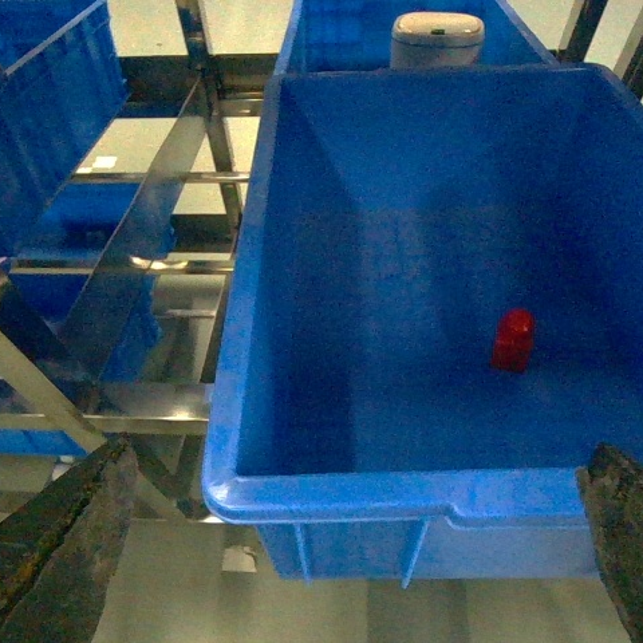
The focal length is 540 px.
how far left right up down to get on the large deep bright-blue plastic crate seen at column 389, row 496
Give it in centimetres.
right: 2.5 / down: 11.9
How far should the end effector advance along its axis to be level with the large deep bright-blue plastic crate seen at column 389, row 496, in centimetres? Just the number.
10.0
